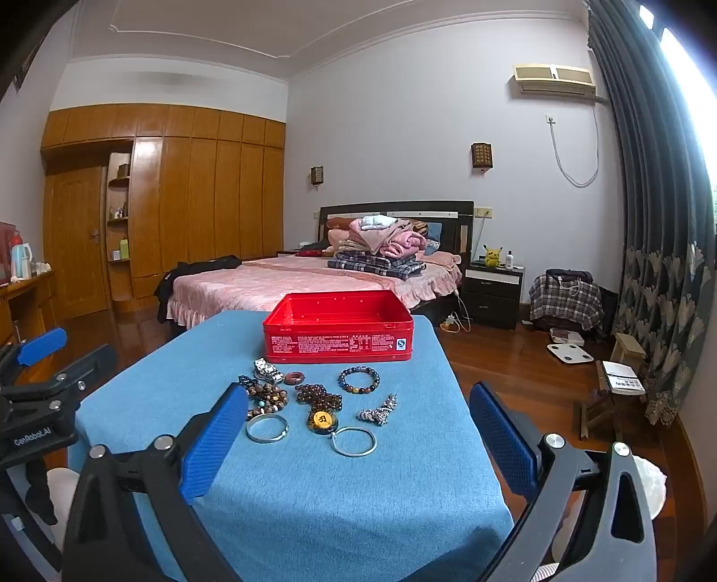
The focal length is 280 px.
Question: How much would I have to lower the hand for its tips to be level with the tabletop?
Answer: About 0.138 metres

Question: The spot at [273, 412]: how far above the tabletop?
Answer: About 0.000 metres

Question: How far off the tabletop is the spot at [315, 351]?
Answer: About 0.022 metres

